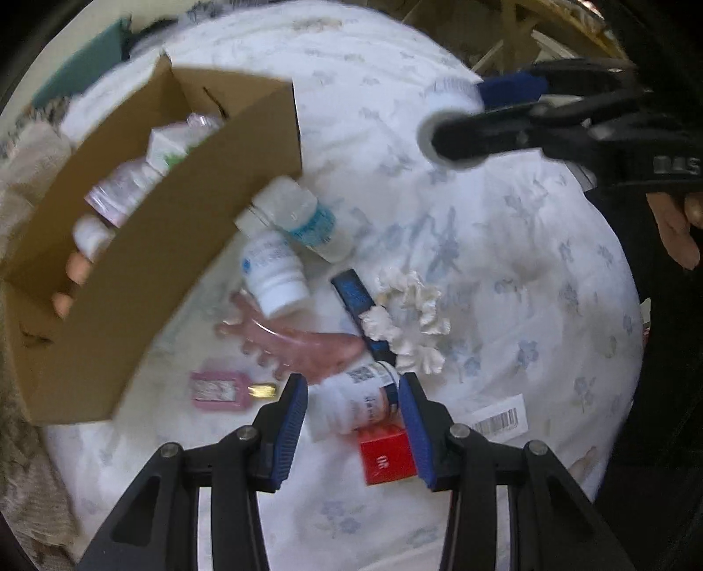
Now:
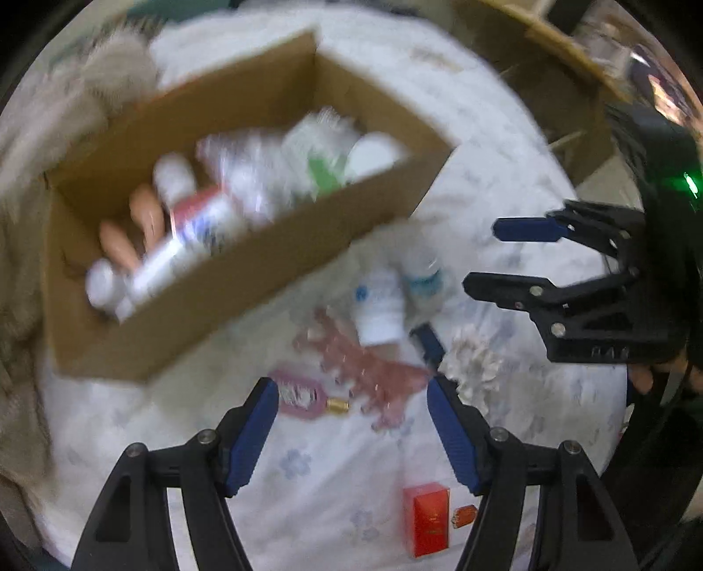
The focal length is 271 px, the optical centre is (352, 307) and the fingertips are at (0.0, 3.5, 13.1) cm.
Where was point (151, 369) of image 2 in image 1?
[112, 403]
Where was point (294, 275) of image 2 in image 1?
[194, 276]
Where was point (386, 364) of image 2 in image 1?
[309, 336]
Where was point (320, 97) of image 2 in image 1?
[194, 106]
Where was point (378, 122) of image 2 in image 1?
[235, 101]
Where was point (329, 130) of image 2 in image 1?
[188, 130]
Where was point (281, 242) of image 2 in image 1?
[148, 245]
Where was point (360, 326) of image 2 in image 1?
[259, 299]
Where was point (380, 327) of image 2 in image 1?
[273, 294]
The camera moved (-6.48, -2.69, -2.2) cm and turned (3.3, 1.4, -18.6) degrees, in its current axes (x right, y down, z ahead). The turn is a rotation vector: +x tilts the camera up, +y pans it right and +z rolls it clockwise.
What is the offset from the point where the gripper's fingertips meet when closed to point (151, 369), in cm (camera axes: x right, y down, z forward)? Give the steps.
In image 1: (112, 403)
Lens distortion: too large to triangulate
Estimated depth ≈ 14.8 cm
Right of the camera ≈ -14.1 cm
Down from the camera ≈ 4.4 cm
Offset = (right, down, depth) − fingertips = (-14.1, 4.4, 14.8) − (0.0, 3.5, 13.1) = (-14.1, 0.9, 1.7) cm
Between the fingers? no
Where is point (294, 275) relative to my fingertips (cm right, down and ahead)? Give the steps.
In image 1: (194, 276)
Lens distortion: too large to triangulate
Estimated depth ≈ 18.4 cm
Right of the camera = (x − centre x) × depth ÷ focal length = (294 − 352) × 18.4 ÷ 271 = -3.9 cm
Down from the camera = (y − centre y) × depth ÷ focal length = (275 − 307) × 18.4 ÷ 271 = -2.2 cm
Offset = (right, down, depth) − fingertips = (-3.9, -2.2, 18.4) − (0.0, 3.5, 13.1) = (-3.9, -5.7, 5.3) cm
Between the fingers? no
